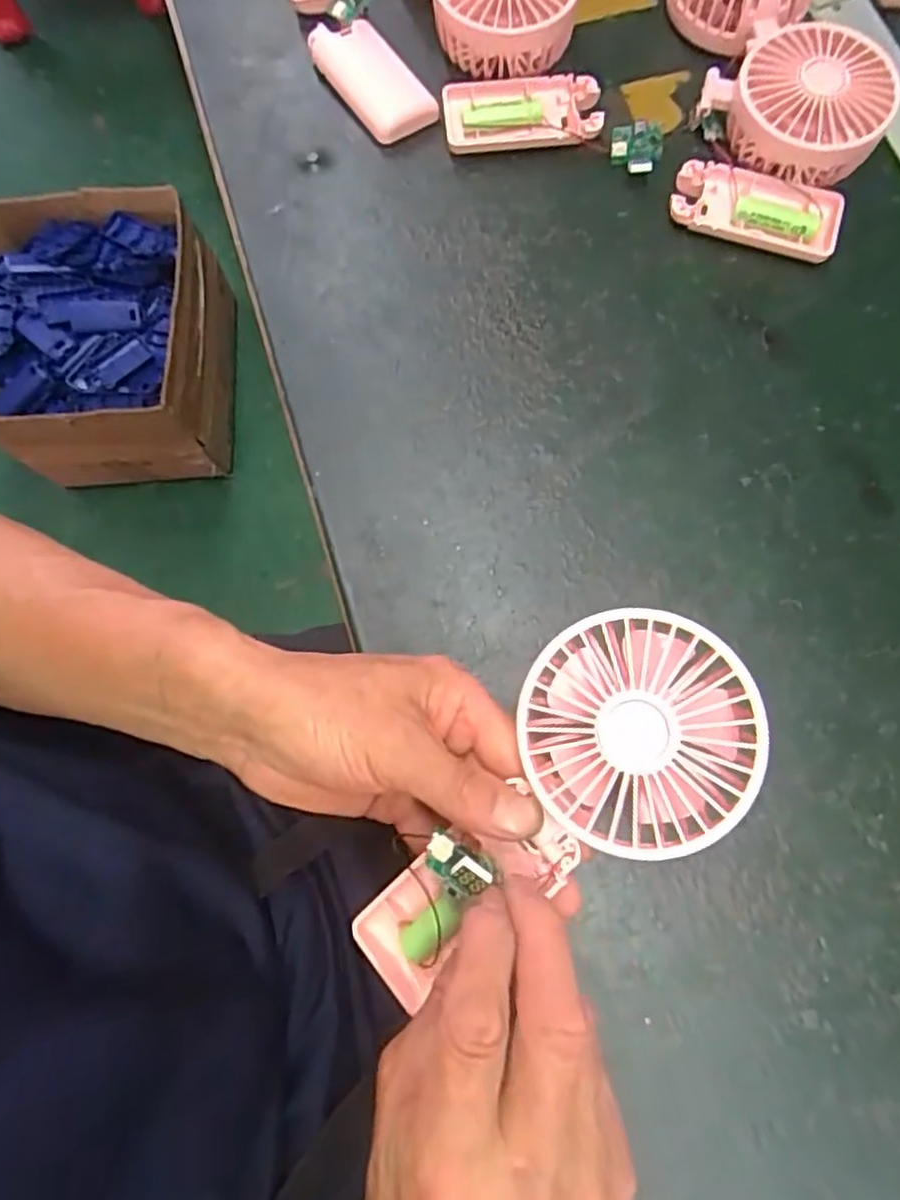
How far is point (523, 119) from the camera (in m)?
0.43
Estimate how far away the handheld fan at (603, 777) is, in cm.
26.6
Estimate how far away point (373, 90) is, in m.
0.43
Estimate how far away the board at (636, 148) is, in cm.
42.1
